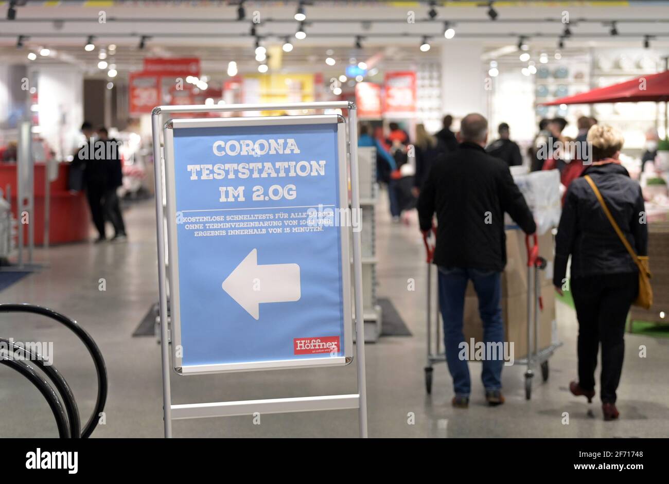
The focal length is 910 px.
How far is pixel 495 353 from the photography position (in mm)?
5223

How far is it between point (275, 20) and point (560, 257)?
11504 mm

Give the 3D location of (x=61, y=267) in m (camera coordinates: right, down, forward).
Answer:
(-3.34, 0.31, 11.11)

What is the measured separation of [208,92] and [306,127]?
64.0 ft

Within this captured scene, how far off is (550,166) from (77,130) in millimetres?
10960

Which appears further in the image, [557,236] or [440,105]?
[440,105]

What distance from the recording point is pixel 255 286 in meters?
3.28

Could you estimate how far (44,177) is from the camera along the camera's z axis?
12914 millimetres

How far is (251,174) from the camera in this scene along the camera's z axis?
3232 mm

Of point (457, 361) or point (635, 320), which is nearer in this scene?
point (457, 361)

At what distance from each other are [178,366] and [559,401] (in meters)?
2.86

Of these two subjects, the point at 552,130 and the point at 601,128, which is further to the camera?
the point at 552,130

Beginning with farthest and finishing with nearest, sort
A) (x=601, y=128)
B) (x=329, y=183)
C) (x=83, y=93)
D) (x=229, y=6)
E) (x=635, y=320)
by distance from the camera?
1. (x=83, y=93)
2. (x=229, y=6)
3. (x=635, y=320)
4. (x=601, y=128)
5. (x=329, y=183)

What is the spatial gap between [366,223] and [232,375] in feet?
5.52

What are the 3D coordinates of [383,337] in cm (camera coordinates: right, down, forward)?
(39, 77, 726)

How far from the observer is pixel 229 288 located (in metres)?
3.28

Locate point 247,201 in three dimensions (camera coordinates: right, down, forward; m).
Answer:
(-0.31, -0.14, 3.24)

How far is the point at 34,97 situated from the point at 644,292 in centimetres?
1428

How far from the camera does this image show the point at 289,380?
5988 millimetres

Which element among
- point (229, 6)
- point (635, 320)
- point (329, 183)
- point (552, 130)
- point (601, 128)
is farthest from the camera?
point (229, 6)

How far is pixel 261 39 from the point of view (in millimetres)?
15875

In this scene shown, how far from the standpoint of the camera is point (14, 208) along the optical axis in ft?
41.7

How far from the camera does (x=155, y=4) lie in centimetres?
1622
